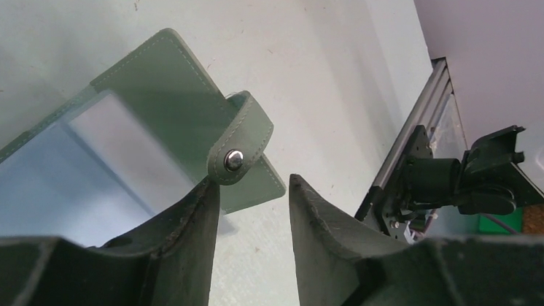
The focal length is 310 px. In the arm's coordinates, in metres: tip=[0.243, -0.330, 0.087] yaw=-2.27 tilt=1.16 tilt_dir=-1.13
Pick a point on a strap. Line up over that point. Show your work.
Strap: at (245, 137)
Going straight down, the gripper lands at: (172, 179)
Offset right in the picture ≈ -0.013 m (as if seen from straight overhead; perspective puts the point's pixel right of the landing spot)
Offset up in the picture ≈ 0.017 m
Picture right, in the arm's axes = (cos(yaw), sin(yaw)) = (cos(-2.27), sin(-2.27)) = (-0.644, -0.765)
Picture up, in the arm's axes = (-sin(yaw), cos(yaw)) = (0.765, -0.644)
Move = offset right × picture right + offset up × picture up = -0.013 × (-0.644, -0.765) + 0.017 × (0.765, -0.644) = (0.021, -0.001) m
New position = tip + move = (0.243, -0.330) + (0.021, -0.001) = (0.264, -0.331) m
Length of the move = √(0.021² + (-0.001)²) = 0.021 m
Already lined up (within 0.02 m)? 0.021 ≥ 0.02, so no
